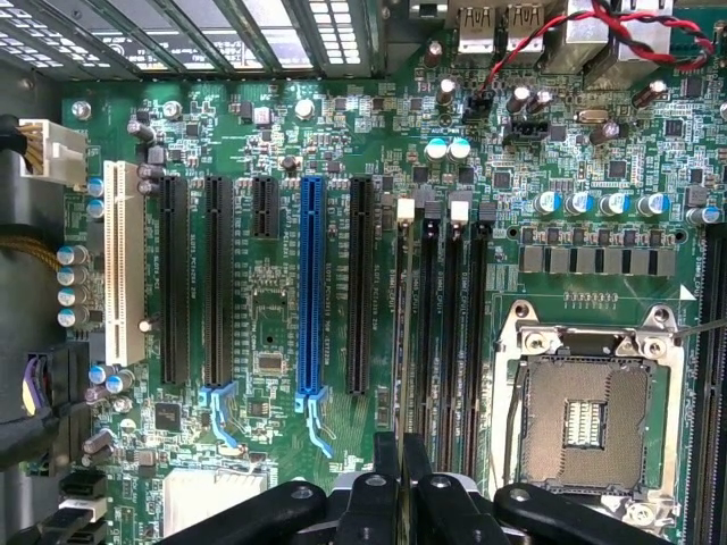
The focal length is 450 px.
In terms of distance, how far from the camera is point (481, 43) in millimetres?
168

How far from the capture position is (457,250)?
0.186 metres

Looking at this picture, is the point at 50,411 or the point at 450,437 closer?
the point at 50,411

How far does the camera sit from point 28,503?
19.9 centimetres

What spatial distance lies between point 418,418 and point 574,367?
6.9cm

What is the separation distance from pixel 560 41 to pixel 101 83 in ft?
0.626

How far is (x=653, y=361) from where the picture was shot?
18.4cm

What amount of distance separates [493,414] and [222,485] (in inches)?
4.86

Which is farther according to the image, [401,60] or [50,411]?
[401,60]

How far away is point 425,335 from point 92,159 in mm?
167

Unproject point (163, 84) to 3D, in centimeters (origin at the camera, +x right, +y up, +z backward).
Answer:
(-8.8, 8.5, -19.5)

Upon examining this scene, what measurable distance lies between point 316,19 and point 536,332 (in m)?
0.143

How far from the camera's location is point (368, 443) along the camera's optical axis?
198 mm

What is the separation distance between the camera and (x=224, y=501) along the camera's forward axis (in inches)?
7.78

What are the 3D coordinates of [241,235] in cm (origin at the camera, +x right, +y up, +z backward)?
(-5.3, 1.9, -19.7)

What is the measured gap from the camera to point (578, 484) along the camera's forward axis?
0.621 ft

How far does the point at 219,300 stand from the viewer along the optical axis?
0.195 metres

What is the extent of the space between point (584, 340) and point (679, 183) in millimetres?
75

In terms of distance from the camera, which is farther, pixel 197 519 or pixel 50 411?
pixel 197 519

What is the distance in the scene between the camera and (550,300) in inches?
7.38

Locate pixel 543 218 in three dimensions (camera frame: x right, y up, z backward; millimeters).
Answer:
(75, 25, -186)
